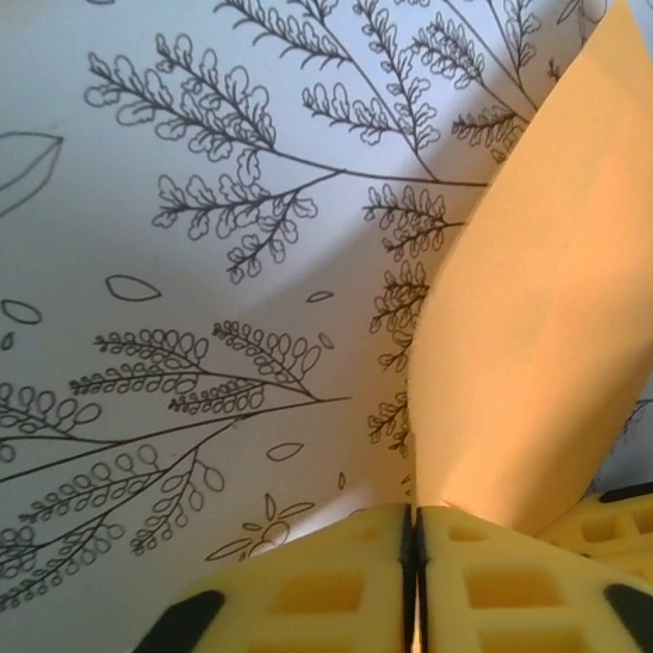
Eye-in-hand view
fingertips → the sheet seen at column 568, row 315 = 6.4cm.
